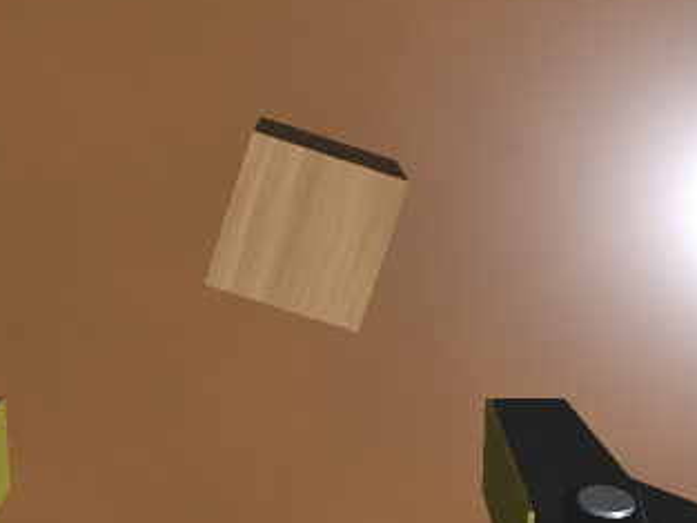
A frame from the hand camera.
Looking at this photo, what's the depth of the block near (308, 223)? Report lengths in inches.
8.0
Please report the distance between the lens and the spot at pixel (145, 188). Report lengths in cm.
23.3
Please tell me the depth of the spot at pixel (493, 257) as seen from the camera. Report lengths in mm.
240
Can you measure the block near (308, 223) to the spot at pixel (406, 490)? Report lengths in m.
0.083
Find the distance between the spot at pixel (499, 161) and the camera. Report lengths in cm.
23.5
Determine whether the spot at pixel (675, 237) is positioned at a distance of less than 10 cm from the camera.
No
